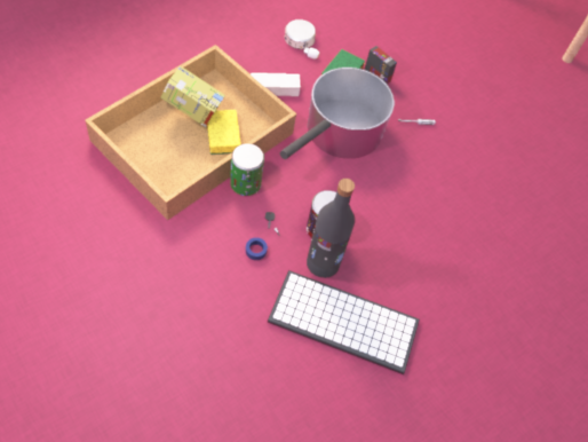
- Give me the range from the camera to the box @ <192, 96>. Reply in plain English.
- The camera is separated from the box @ <192, 96> by 1.58 m.
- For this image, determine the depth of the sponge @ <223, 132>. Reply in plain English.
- Looking through the camera, the sponge @ <223, 132> is about 1.63 m away.
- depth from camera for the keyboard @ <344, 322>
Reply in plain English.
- In this image, the depth of the keyboard @ <344, 322> is roughly 1.42 m.
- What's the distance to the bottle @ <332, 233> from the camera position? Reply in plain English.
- The range from the camera to the bottle @ <332, 233> is 1.33 m.
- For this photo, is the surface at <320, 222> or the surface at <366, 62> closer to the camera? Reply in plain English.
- Out of the surface at <320, 222> and the surface at <366, 62>, closest to the camera is the surface at <320, 222>.
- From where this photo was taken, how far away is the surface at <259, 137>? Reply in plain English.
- From where the picture was taken, the surface at <259, 137> is about 1.59 m away.
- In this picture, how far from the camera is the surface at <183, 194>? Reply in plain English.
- The surface at <183, 194> lies at roughly 1.50 m from the camera.
